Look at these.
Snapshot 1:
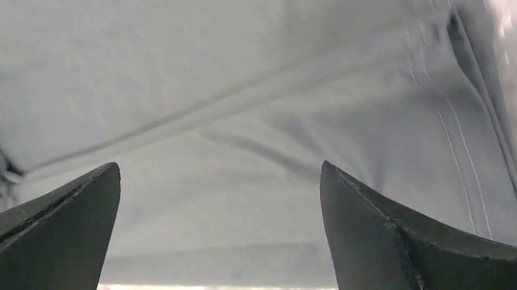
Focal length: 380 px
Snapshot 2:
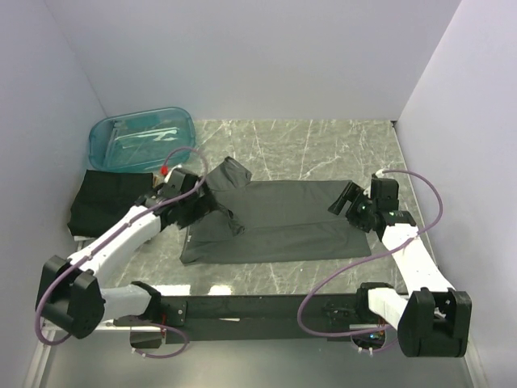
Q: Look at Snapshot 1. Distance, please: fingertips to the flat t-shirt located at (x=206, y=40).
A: around 4.3 inches
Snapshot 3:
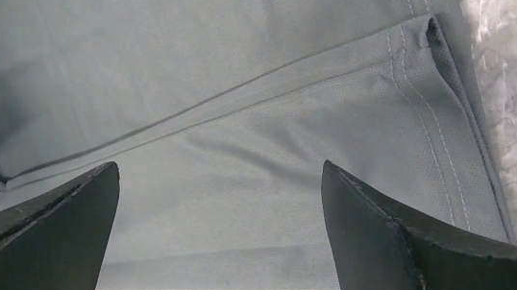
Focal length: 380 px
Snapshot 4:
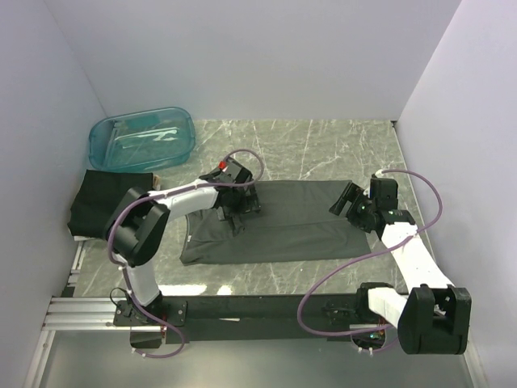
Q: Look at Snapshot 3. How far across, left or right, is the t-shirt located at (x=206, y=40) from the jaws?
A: 0.4 inches left
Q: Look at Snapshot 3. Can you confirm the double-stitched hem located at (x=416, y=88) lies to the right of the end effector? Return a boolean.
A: true
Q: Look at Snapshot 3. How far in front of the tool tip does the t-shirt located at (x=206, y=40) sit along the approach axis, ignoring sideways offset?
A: around 4.0 inches
